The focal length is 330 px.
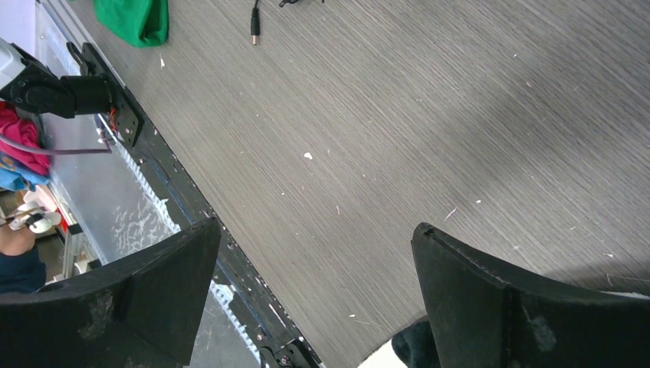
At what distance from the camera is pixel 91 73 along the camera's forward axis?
0.567 meters

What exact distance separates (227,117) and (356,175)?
19.2cm

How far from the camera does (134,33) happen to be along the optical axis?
444 millimetres

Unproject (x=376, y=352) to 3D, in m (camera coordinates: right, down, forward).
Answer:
(0.059, 0.174, 0.351)

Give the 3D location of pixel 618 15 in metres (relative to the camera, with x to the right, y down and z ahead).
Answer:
(0.172, -0.100, 0.190)

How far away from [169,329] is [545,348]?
0.322 feet

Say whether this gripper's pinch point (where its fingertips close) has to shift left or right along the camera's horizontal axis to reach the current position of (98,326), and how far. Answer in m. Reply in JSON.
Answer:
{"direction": "left", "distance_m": 0.044}

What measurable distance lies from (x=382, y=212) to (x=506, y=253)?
108 mm

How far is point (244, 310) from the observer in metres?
0.491

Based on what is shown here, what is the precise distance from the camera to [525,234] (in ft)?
0.812

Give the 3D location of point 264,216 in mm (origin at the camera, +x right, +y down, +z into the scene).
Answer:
(-71, 36, 418)

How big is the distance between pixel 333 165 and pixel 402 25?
140 millimetres

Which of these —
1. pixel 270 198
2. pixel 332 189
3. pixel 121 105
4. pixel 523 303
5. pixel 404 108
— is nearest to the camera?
pixel 523 303

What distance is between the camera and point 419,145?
27.8cm

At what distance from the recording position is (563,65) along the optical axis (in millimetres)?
209

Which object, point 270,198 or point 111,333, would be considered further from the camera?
point 270,198

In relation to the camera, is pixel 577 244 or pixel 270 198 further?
pixel 270 198

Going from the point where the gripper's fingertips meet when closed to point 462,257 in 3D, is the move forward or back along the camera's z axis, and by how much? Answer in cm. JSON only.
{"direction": "back", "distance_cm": 4.9}

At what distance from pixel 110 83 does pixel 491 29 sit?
0.573m

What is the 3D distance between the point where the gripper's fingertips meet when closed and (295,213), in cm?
23.8

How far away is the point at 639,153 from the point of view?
0.653ft

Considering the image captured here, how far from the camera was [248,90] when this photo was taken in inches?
14.99

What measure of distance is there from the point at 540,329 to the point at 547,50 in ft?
0.707

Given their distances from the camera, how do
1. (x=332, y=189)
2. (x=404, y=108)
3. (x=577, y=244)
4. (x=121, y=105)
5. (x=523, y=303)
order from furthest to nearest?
1. (x=121, y=105)
2. (x=332, y=189)
3. (x=404, y=108)
4. (x=577, y=244)
5. (x=523, y=303)

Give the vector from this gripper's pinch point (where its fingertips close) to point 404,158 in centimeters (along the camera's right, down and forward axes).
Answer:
(7.6, -4.4, 14.0)

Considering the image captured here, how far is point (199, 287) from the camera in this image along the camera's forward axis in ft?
0.416

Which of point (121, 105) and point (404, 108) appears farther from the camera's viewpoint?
point (121, 105)
